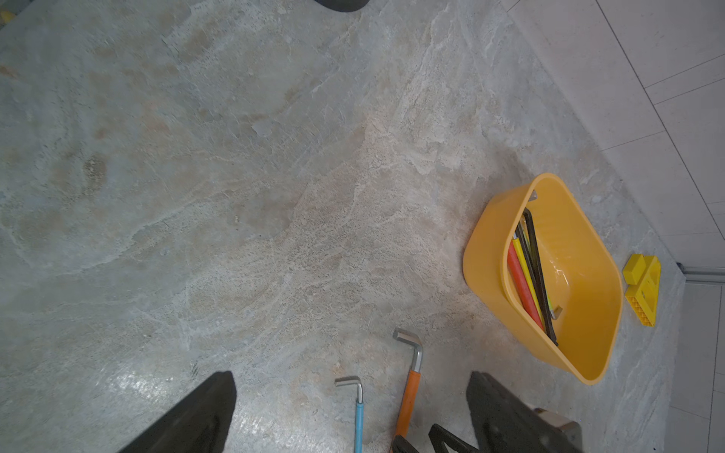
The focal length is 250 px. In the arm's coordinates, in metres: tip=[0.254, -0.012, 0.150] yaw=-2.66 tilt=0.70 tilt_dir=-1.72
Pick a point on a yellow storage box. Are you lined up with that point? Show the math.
Yellow storage box: pixel (482, 254)
Spot straight below the gripper: (280, 312)
Gap right in the image ≈ 0.211 m
Gap up in the image ≈ 0.048 m
Image right, in the arm's axes = (cos(yaw), sin(yaw)) = (cos(-2.66), sin(-2.66)) = (-0.886, -0.463)
Image up, in the arm's axes = (-sin(yaw), cos(yaw)) = (0.463, -0.886)
Move = gap right × image right + gap up × image up = 0.211 × (-0.886, -0.463) + 0.048 × (0.463, -0.886) = (-0.165, -0.140) m
Target = tip + move = (0.254, -0.012) + (-0.165, -0.140) = (0.089, -0.152) m
Distance to move = √((-0.165)² + (-0.140)²) = 0.216 m
Lined up (within 0.02 m)? 0.216 ≥ 0.02, so no
